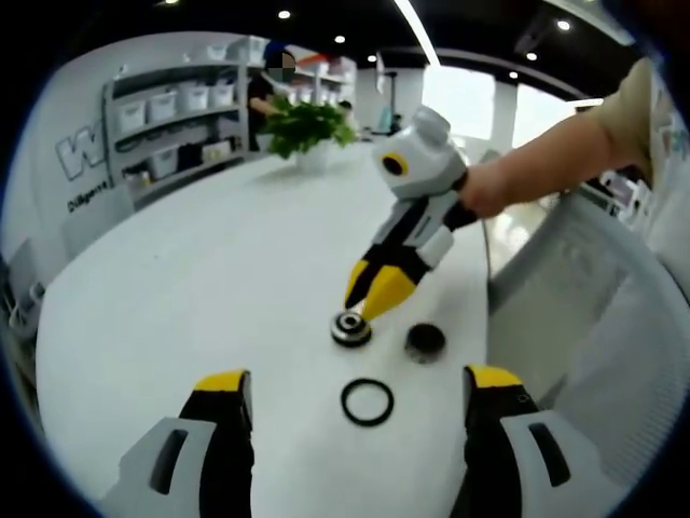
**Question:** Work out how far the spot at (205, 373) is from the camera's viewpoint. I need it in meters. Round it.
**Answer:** Close to 0.19 m.

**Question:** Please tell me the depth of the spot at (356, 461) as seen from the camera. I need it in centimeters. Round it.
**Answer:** 13 cm or so.

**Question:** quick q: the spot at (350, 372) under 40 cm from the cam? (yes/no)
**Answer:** yes

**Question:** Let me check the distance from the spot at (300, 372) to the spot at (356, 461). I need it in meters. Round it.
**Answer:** They're about 0.10 m apart.

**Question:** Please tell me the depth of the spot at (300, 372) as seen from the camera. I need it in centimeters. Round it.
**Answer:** About 20 cm.

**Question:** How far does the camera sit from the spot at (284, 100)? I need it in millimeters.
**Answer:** Somewhere near 693 mm.

